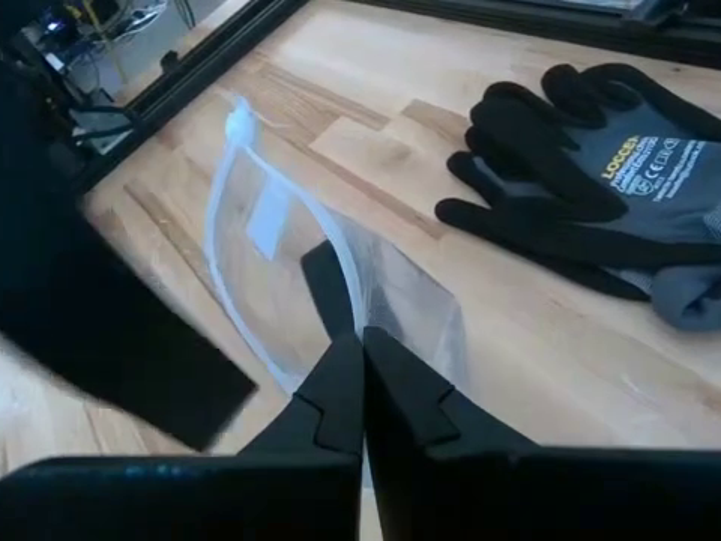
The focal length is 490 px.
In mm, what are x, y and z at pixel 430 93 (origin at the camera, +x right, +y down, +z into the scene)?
(58, -149, 420)

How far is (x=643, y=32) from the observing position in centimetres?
34.4

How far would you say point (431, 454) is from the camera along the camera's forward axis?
0.059m

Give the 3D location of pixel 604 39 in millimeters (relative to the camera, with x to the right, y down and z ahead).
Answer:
(174, -166, 369)

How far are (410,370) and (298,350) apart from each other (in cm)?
23.9

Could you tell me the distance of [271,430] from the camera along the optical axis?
63 millimetres

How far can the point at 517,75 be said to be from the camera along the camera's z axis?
1.289 feet

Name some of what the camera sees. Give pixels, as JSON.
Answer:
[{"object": "clear bag", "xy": [284, 286]}]

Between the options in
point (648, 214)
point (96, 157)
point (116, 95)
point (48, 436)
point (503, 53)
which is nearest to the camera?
point (648, 214)

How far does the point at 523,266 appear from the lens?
29.8 cm

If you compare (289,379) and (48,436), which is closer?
(289,379)

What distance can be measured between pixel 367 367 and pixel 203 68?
59.3cm

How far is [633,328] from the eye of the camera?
10.13 inches

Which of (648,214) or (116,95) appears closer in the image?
(648,214)

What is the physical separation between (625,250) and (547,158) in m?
0.075

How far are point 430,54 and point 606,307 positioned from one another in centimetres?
28.9

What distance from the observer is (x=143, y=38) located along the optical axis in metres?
3.172

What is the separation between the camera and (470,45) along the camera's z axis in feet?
1.436
